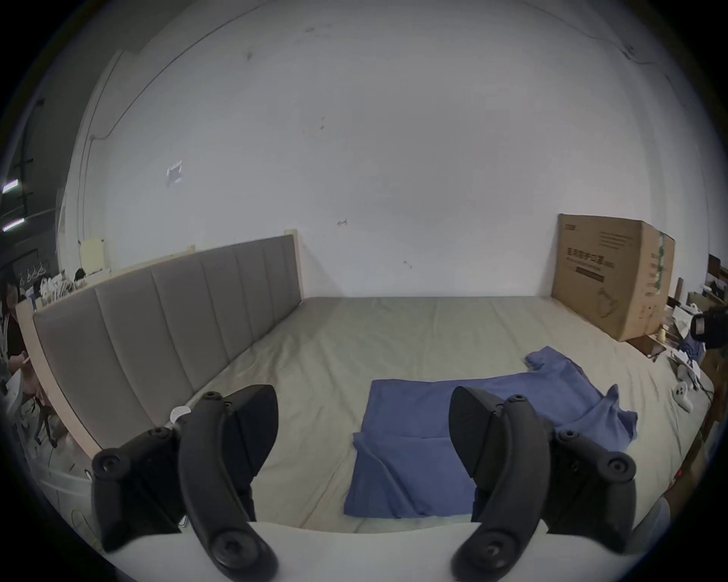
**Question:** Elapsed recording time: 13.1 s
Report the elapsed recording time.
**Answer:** The elapsed recording time is 13.1 s.

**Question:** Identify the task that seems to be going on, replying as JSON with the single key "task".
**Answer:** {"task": "handling or folding a piece of fabric on a bed"}

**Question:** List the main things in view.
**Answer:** In view are a bed with a padded grey headboard, a blue cloth item, a cardboard box, a white wall and two dark gripper fingers.

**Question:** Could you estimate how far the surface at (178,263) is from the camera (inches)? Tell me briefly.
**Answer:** Somewhere near 16.2 in.

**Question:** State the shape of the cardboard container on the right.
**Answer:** The cardboard container is a rectangular box.

